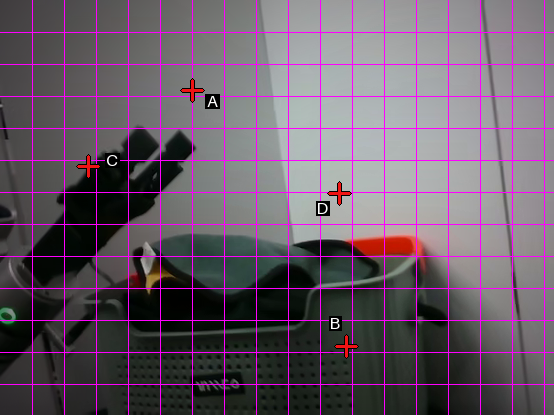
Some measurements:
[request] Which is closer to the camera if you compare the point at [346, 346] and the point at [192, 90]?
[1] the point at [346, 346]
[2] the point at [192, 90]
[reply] 1
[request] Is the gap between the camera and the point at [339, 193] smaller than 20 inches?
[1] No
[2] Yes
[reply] 1
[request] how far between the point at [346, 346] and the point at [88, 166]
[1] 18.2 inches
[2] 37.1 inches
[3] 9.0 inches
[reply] 1
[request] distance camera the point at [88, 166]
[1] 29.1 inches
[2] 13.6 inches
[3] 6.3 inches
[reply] 1
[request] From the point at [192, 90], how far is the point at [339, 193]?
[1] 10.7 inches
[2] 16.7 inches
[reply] 1
